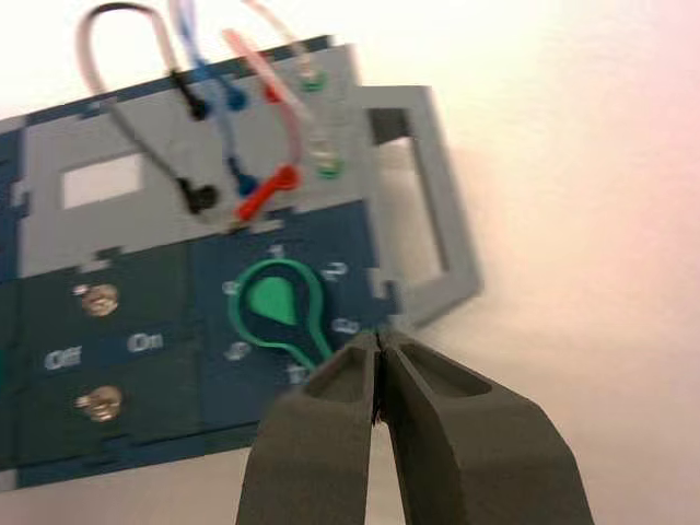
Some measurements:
how far away is the top switch at pixel x=98, y=300 from the camera in this shot From the viewpoint of this photo, the top switch at pixel x=98, y=300 is 248 mm away.
Roughly how far is the top switch at pixel x=98, y=300 from the surface at x=398, y=195 in the actual scene? Measured in 3D, the distance from the top switch at pixel x=98, y=300 to the surface at x=398, y=195 is 188 mm.
What is the true 3D distance from the surface at x=696, y=94 to the surface at x=126, y=185? The 3D distance between the surface at x=696, y=94 and the surface at x=126, y=185 comes to 381 mm.
Work out which of the surface at x=696, y=94 and the surface at x=217, y=323 is closer to the camera. Of the surface at x=696, y=94 and the surface at x=217, y=323, the lower depth value goes to the surface at x=217, y=323.
Seen from the camera, which is farther off, the surface at x=10, y=359 or the surface at x=566, y=256? Of the surface at x=10, y=359 and the surface at x=566, y=256, the one sitting further away is the surface at x=566, y=256.
Which is closer to the camera if you compare the surface at x=398, y=195 and the surface at x=126, y=185? Measured from the camera, the closer of the surface at x=398, y=195 and the surface at x=126, y=185 is the surface at x=126, y=185.
